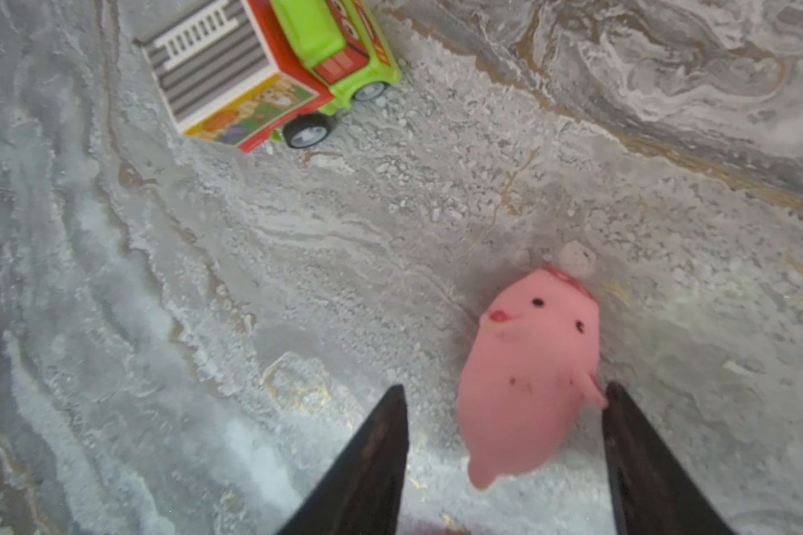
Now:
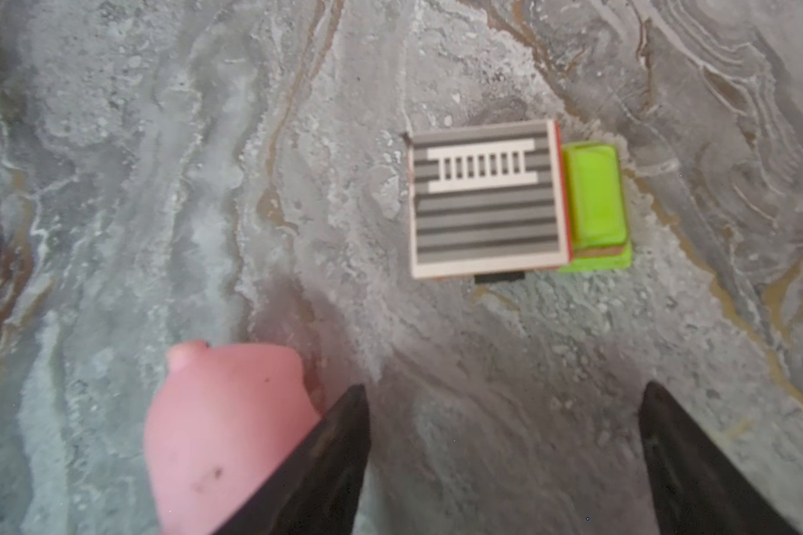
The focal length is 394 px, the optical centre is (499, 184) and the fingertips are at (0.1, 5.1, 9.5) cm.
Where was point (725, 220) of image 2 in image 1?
[471, 9]
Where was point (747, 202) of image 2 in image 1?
out of view
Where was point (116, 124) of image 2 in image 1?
out of view
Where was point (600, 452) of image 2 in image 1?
[437, 224]
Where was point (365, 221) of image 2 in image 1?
[203, 150]
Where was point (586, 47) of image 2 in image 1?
out of view
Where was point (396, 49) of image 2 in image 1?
[171, 5]
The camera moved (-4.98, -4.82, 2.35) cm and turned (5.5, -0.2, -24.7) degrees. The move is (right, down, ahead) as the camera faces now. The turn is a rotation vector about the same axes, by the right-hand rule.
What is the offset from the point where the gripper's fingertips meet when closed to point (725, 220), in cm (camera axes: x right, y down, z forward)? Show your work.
In image 1: (471, 9)
Lens distortion: small
Without the rotation = (471, 9) rotated by (-5.5, 0.2, 24.7) degrees = (538, 56)
Disparity in x = 538 − 725 = -187 px
Pixels from centre = 538 − 499 = 39 px
Depth = (focal length × move right − pixels from centre × move ahead) / disparity = (394 × (-4.98) − 39 × 2.35) / (-187) = (-1962.12 − 91.65) / (-187) = -2053.77 / (-187) = 11.0 cm
Right of the camera = (x − centre x) × depth / focal length = (725 − 499) × 11.0 / 394 = 6.3 cm
Down from the camera = (y − centre y) × depth / focal length = (220 − 184) × 11.0 / 394 = 1.0 cm
From the fingertips = (right, down, depth) − fingertips = (6.3, 1.0, 11.0) − (0.1, 5.1, 9.5) = (6.2, -4.1, 1.5) cm
Between the fingers? no
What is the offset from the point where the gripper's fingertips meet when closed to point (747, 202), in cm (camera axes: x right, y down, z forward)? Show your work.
In image 1: out of view, so can't triangulate
Depth ≈ 10.7 cm
Right of the camera = (x − centre x) × depth / focal length = (747 − 499) × 10.7 / 394 = 6.7 cm
Down from the camera = (y − centre y) × depth / focal length = (202 − 184) × 10.7 / 394 = 0.5 cm
From the fingertips = (right, down, depth) − fingertips = (6.7, 0.5, 10.7) − (0.1, 5.1, 9.5) = (6.6, -4.6, 1.2) cm
Between the fingers? no
